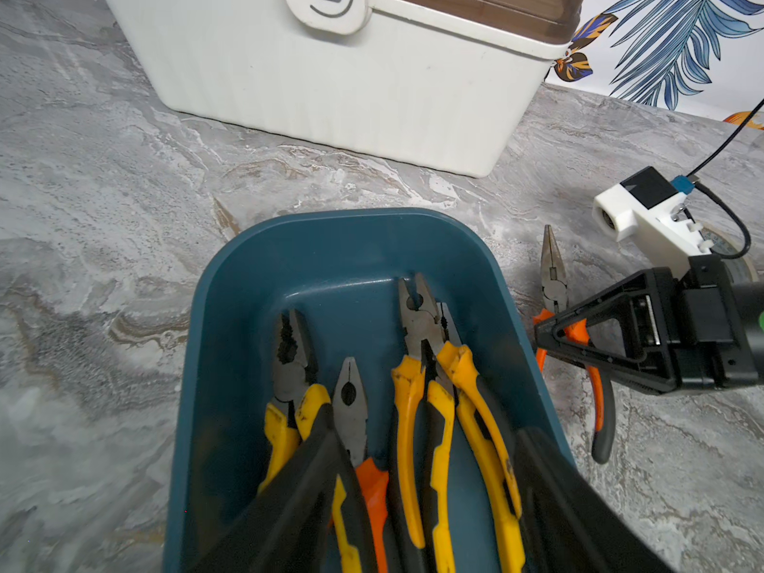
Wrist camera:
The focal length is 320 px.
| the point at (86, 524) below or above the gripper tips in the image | Below. |
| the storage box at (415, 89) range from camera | 248 millimetres. |
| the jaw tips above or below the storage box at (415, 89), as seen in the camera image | Below. |
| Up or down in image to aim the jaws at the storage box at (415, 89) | Up. |
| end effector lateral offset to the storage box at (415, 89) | 8 millimetres left. |
